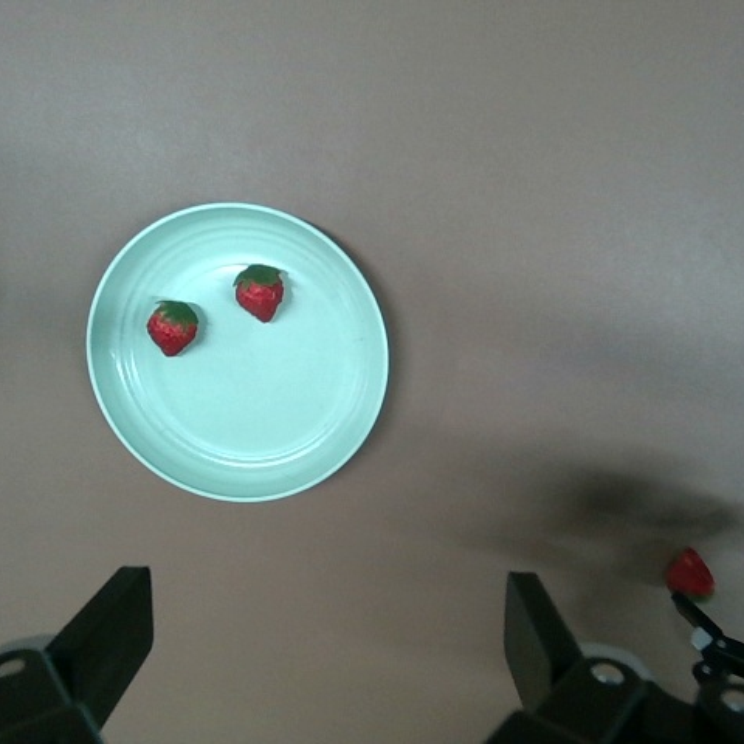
[request] What's the distance from the claw tips to the plate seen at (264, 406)?
[reply] 10.3 inches
[request] what in-plane offset gets the end effector aligned with the red strawberry seen at (258, 285) in the wrist cam view
[reply] left: 2.3 inches / up: 4.0 inches
